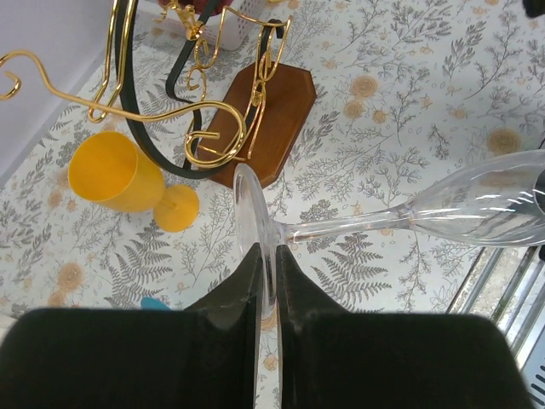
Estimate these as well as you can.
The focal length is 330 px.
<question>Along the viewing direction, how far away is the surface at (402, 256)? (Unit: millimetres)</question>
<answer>roughly 418 millimetres</answer>
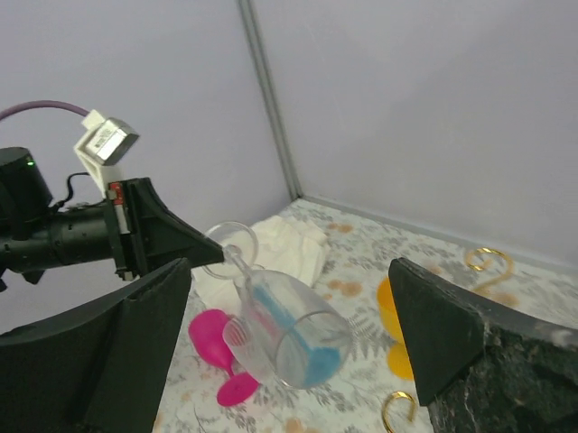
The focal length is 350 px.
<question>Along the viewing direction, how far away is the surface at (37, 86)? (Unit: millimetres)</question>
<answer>roughly 626 millimetres</answer>
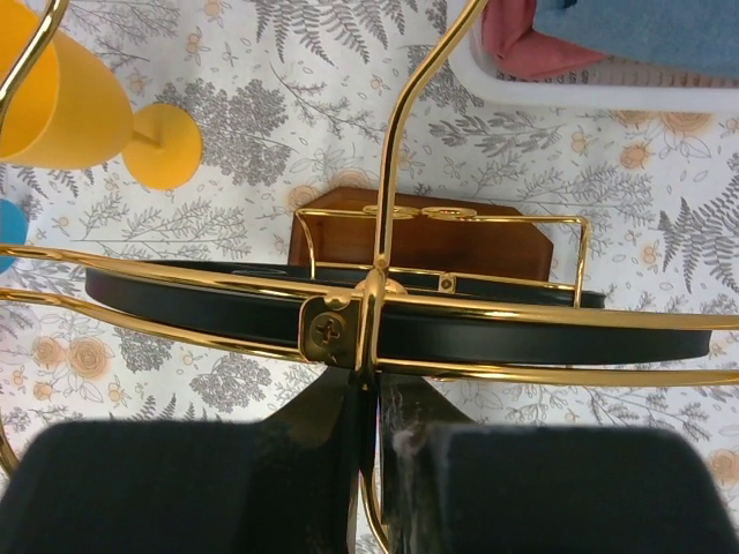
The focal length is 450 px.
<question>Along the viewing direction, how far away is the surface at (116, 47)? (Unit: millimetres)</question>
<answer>roughly 393 millimetres</answer>
